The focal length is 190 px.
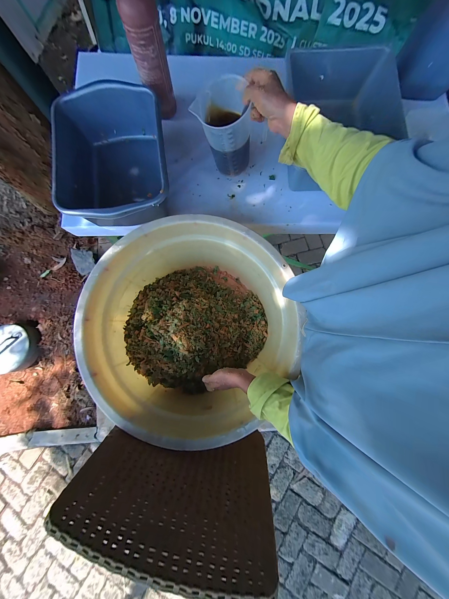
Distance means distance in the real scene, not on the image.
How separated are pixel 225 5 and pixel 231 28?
0.159 ft

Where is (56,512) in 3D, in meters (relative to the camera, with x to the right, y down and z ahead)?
(-0.247, 0.314, 0.281)

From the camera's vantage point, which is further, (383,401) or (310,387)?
(310,387)

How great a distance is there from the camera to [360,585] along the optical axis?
1125 mm

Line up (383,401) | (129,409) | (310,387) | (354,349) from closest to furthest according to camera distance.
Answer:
(383,401) < (354,349) < (310,387) < (129,409)

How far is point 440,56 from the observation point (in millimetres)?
505

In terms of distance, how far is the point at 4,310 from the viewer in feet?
4.391

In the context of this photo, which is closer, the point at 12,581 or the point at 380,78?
the point at 380,78

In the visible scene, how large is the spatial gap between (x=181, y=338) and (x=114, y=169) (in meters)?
0.584

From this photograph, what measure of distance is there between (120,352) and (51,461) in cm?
131.3

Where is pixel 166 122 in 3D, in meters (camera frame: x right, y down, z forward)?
(-0.173, -0.531, 0.574)

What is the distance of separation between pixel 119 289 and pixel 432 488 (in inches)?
24.68

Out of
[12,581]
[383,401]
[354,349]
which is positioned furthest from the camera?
[12,581]

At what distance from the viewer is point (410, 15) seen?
2.225 ft

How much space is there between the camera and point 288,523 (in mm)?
1168

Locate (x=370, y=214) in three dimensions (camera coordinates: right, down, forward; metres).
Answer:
(0.216, -0.126, 0.283)

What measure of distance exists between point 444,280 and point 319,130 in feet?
1.057

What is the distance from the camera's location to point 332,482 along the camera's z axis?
0.265 meters

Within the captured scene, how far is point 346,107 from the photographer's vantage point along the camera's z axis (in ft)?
1.894

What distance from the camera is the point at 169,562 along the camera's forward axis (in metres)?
0.271

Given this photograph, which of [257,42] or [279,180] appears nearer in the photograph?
[279,180]

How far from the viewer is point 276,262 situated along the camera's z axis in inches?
18.61

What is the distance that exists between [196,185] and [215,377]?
1.755 feet
